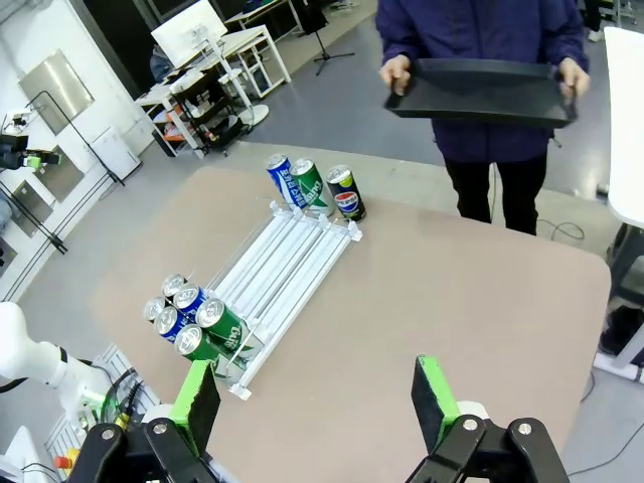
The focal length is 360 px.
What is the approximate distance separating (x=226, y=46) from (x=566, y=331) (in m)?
3.241

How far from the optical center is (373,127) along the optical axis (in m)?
2.505

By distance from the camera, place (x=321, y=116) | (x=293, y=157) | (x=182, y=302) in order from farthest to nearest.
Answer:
(x=321, y=116), (x=293, y=157), (x=182, y=302)

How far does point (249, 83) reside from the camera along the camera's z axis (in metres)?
3.450

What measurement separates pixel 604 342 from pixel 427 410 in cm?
146.4

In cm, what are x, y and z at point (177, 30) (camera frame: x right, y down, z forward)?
(-114.6, -173.3, 233.0)

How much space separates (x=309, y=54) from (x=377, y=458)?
4.276 m

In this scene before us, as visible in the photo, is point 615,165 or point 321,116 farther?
point 321,116

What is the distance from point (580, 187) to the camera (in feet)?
5.153

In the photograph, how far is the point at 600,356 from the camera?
1.088 meters

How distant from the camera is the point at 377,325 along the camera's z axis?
58.0cm

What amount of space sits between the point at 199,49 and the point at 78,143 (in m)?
1.907

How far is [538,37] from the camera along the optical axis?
565 millimetres

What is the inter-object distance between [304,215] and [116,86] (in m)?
3.977

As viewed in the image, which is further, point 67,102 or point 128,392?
point 67,102

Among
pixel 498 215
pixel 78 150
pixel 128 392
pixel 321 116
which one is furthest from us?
pixel 78 150

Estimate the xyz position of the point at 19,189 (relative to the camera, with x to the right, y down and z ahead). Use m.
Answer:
(-3.242, -0.671, 2.879)

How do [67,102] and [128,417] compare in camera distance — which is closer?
[128,417]

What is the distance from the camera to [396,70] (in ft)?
2.107

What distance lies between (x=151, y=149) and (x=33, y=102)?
62.05 inches

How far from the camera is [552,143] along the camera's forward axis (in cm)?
182.1

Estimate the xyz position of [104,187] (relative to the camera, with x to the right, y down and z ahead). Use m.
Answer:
(-2.575, -0.761, 3.705)

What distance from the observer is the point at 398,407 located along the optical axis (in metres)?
0.485
